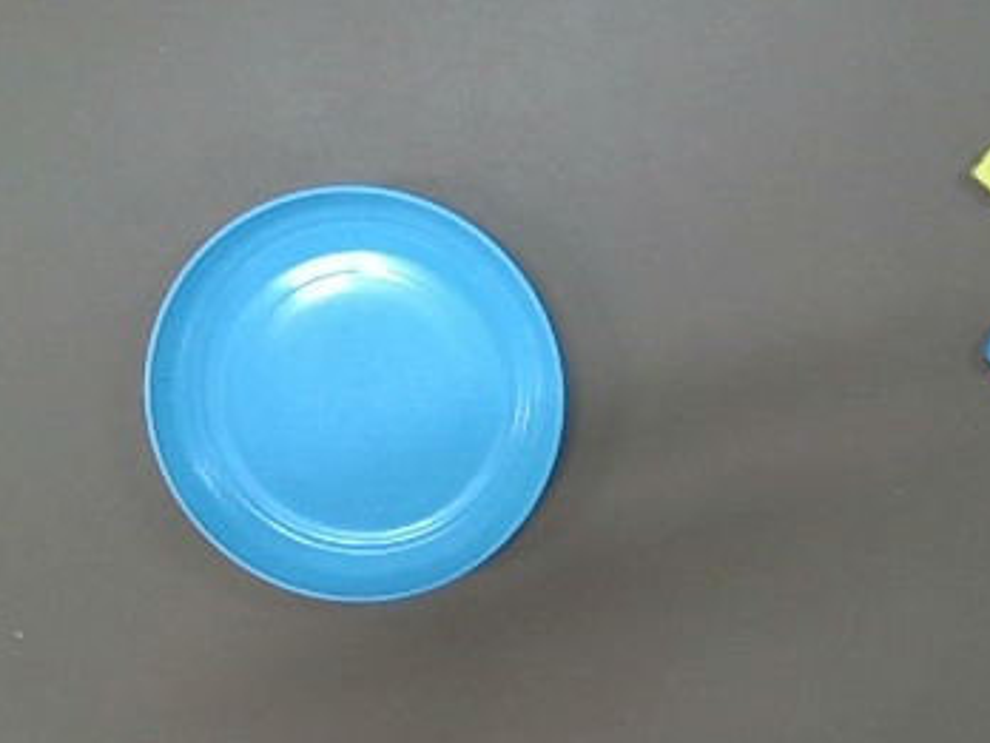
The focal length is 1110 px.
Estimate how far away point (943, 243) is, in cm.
52.4
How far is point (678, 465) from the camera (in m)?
0.542
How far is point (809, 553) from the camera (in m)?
0.546
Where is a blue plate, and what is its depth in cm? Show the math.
Location: (357, 394)
Edge pixels: (143, 394), (564, 394)
Size in the image = 564 - 143 = 421 px
Actual size: about 19.9 cm
Depth = focal length * actual size / size in the image = 1110 * 19.9 / 421 = 52.5 cm
